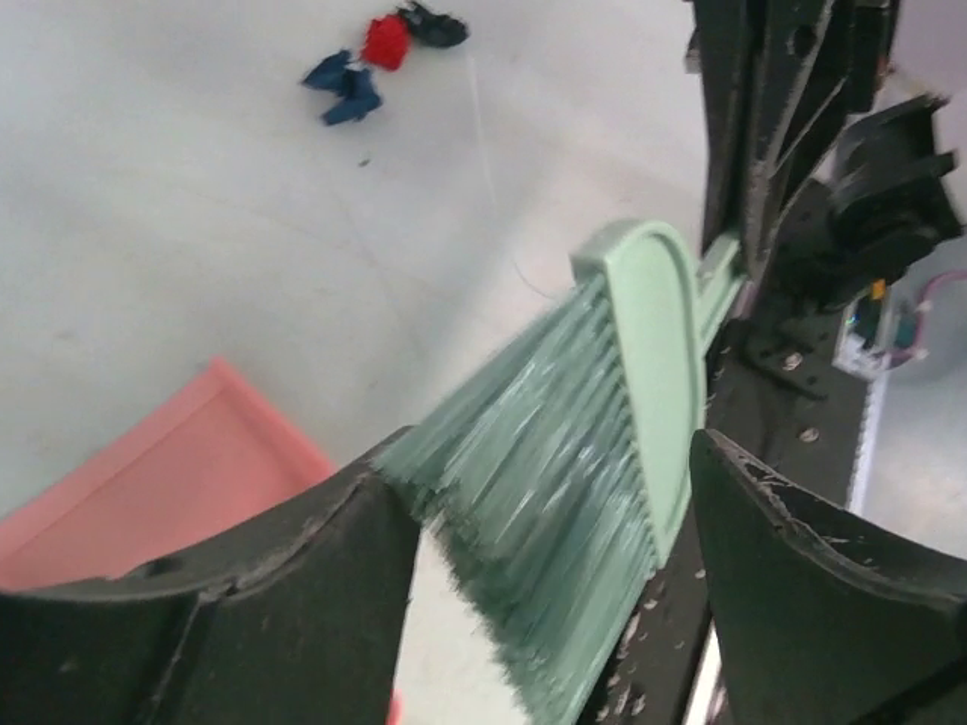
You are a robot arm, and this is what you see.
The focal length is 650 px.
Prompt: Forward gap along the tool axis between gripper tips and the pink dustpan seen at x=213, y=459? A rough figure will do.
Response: Around 98 mm

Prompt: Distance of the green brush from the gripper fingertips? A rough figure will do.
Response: Around 12 mm

